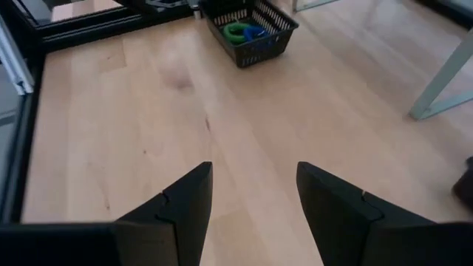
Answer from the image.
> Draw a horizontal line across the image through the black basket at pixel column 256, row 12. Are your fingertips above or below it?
In the image, the fingertips are below the black basket at pixel column 256, row 12.
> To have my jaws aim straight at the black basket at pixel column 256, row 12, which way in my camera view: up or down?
The gripper should go up.
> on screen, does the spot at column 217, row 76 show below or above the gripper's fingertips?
The spot at column 217, row 76 appears above the gripper's fingertips in the shot.
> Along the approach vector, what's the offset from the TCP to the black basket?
About 39.9 centimetres.
